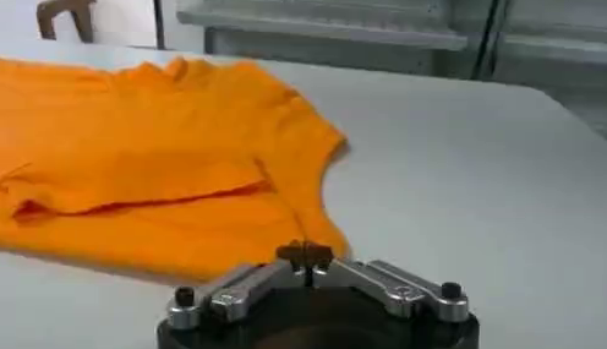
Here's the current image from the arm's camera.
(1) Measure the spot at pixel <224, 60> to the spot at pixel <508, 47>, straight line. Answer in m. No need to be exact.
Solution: 0.89
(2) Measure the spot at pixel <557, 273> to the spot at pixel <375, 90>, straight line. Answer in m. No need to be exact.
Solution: 0.34
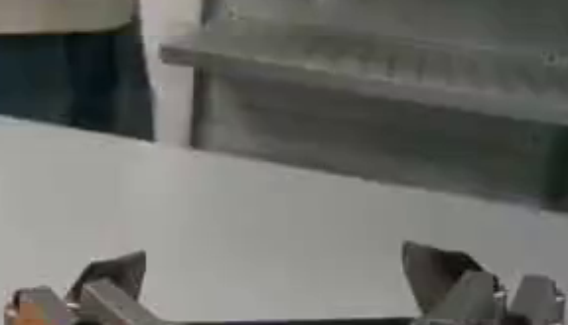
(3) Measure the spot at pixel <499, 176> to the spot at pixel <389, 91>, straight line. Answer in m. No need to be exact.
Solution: 0.50
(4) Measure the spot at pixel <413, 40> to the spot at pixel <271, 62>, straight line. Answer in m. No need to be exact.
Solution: 0.45
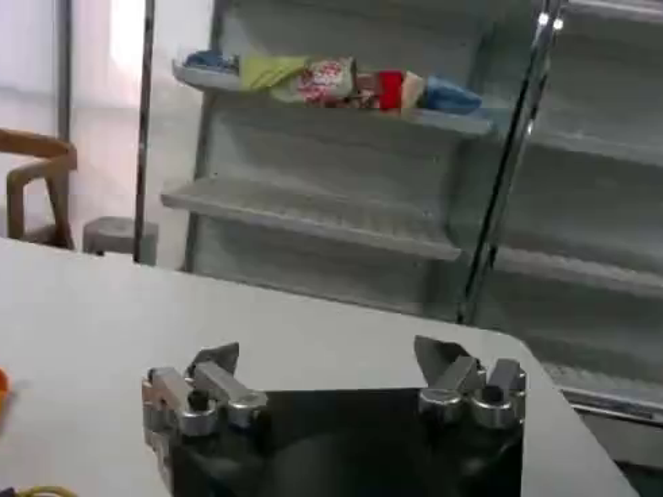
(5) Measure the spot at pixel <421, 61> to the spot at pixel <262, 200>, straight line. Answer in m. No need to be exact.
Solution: 0.72
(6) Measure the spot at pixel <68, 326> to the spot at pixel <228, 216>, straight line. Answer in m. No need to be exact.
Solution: 0.88
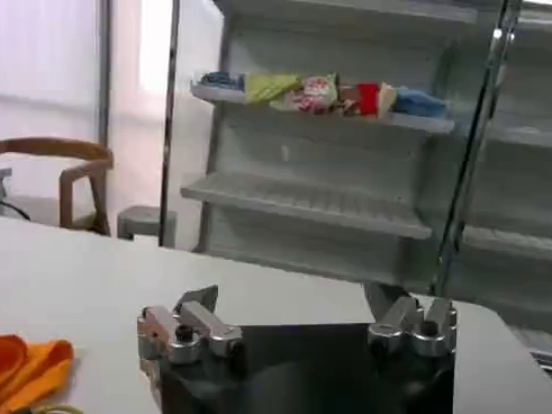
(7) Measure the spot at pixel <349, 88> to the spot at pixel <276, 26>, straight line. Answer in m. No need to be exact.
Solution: 0.54
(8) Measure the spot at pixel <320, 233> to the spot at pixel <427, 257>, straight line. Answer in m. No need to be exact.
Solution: 0.49
